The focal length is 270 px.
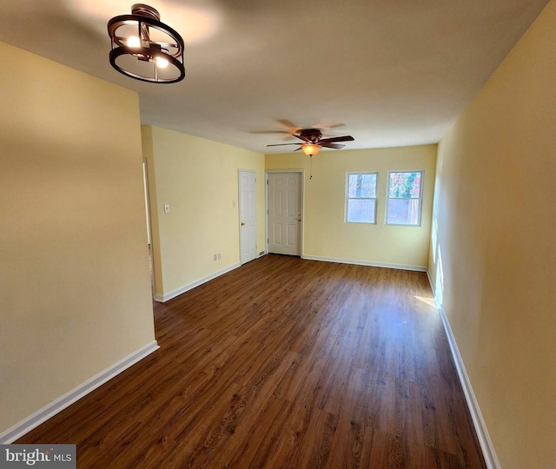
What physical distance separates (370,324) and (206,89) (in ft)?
10.0

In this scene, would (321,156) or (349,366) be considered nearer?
(349,366)

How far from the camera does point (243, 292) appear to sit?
14.0ft

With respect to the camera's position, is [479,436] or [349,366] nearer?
[479,436]

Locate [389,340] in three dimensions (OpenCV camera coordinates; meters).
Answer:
(1.21, 1.15, 2.94)

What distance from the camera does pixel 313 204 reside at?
6098 mm

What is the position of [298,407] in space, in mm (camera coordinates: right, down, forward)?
(153, 1301, 2027)

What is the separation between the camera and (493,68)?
1887 millimetres

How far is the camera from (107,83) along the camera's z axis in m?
2.18

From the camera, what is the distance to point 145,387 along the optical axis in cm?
224

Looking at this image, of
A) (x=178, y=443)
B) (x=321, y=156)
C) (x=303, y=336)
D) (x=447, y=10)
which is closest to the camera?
(x=447, y=10)

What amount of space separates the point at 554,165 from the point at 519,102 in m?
0.62

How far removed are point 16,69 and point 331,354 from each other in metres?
3.25

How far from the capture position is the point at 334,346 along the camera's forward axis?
9.29 ft

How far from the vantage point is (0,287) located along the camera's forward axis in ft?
5.53

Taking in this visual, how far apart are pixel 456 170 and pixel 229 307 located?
128 inches

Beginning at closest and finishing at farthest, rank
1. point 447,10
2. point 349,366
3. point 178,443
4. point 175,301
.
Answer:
point 447,10 → point 178,443 → point 349,366 → point 175,301

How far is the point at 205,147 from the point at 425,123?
3242 mm

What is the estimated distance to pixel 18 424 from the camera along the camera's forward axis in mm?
1788

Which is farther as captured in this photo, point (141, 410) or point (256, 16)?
point (141, 410)

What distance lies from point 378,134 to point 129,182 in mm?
3413

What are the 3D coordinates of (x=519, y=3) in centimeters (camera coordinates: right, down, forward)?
(110, -106, 124)

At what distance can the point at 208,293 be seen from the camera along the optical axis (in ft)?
13.8
